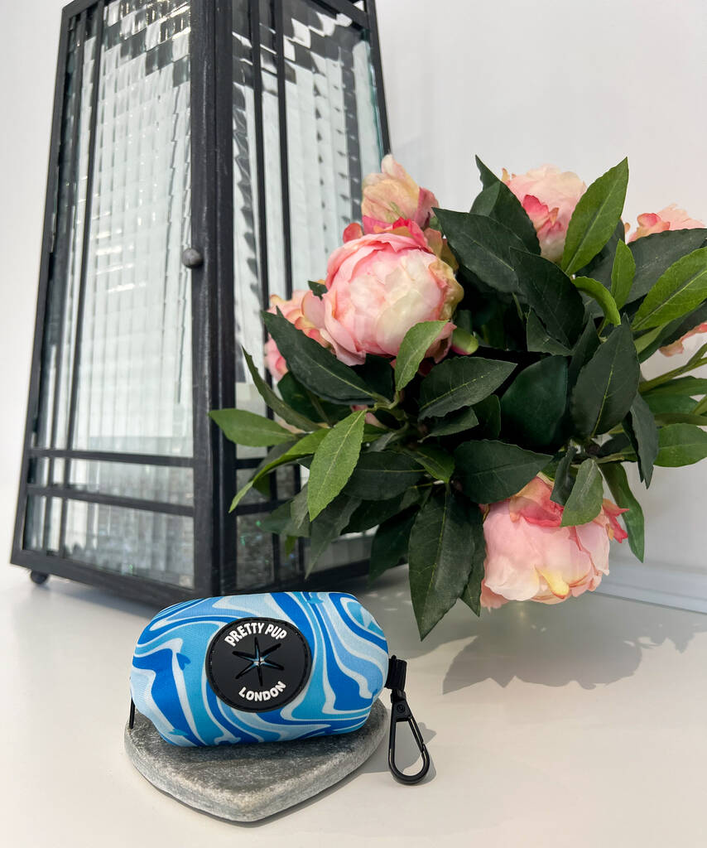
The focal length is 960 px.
Teleop here, how wide is the pink peony flower @ (544, 548) so I can set the jaws, in inches? Answer: 2.2
how long is the green leaf @ (438, 558) actually, not in the image
[inches] Answer: 2.3
What is the distance between the grey stone heart coaster @ (252, 769) and the green leaf @ (438, 558), measured point to point, in inches? Answer: 4.3
